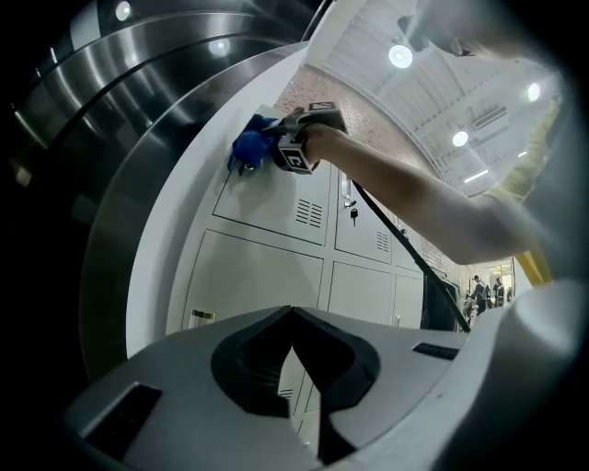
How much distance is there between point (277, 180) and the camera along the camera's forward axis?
0.319 m

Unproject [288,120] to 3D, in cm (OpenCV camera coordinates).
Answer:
(-1.1, -21.3, 21.2)

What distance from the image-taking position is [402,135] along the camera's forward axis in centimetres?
236.5

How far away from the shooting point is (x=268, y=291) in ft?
0.830

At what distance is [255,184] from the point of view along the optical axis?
0.295 meters

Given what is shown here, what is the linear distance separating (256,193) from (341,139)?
0.199m

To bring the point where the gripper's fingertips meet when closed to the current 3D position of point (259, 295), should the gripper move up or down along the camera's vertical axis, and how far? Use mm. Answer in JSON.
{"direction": "down", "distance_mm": 61}

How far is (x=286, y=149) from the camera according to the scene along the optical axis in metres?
0.219

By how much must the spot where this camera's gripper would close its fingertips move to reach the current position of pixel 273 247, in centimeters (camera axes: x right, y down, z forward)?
(-5.0, -2.8, 16.8)

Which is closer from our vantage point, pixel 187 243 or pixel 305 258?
pixel 187 243

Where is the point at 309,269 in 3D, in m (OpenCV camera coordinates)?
(0.033, 0.074, 0.296)

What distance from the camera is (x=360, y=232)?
0.385m

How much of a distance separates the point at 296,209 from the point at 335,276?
18.5 cm

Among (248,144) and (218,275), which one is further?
(248,144)

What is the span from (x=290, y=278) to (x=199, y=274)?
0.173m

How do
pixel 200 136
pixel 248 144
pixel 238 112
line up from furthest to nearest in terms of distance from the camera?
pixel 238 112, pixel 248 144, pixel 200 136

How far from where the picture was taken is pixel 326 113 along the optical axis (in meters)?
0.199

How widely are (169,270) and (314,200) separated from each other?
35.3cm

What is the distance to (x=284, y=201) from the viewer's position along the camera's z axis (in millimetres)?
314

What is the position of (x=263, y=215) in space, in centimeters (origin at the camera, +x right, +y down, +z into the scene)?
(-6.5, -4.1, 28.5)

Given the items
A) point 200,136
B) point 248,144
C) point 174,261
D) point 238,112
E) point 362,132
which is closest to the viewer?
point 200,136

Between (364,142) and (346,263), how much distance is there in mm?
1740

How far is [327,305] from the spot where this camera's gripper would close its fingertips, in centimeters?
22.1

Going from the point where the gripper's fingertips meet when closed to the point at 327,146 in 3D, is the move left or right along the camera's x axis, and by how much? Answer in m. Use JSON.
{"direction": "right", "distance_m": 0.045}

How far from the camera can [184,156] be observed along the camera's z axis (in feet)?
0.530

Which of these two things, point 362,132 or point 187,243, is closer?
point 187,243

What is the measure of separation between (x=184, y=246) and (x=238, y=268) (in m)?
0.109
